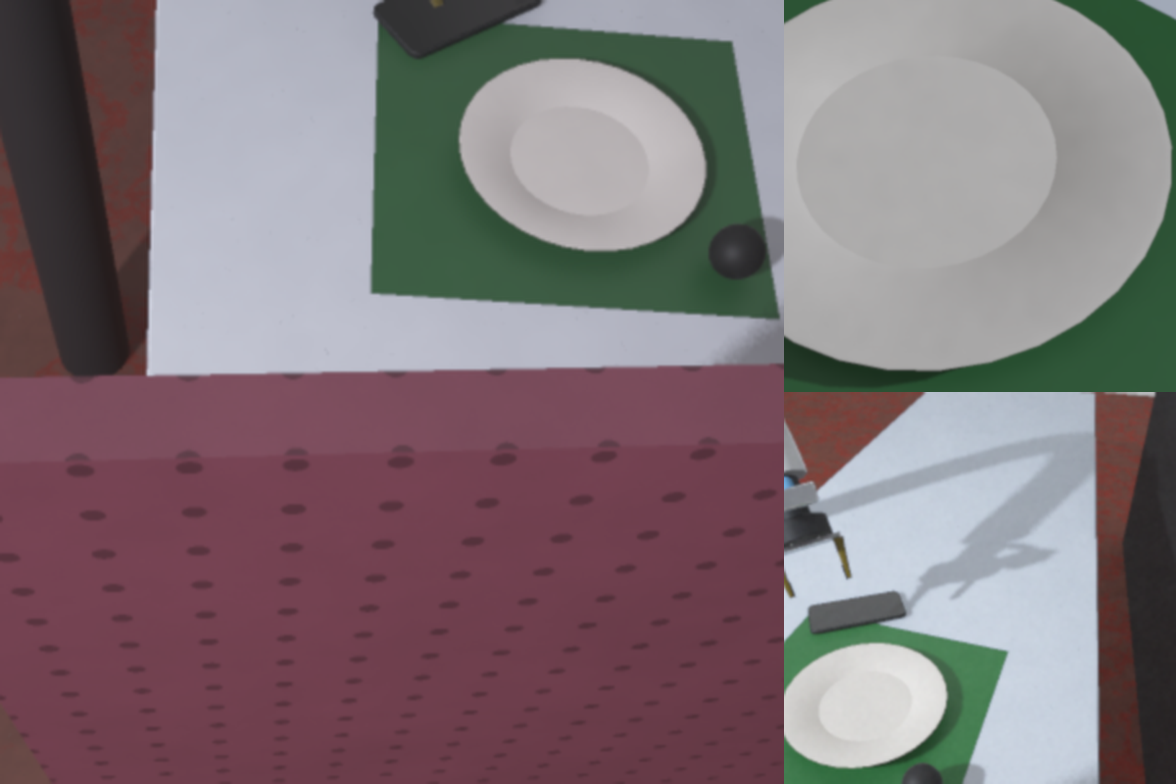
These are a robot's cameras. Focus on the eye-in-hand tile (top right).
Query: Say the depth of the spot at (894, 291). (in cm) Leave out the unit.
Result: 21
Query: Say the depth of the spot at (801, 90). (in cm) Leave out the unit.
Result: 26
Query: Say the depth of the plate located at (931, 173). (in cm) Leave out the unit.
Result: 24
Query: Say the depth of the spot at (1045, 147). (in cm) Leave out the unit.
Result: 25
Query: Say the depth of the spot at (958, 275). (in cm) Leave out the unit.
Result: 22
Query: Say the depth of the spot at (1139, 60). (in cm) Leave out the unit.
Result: 28
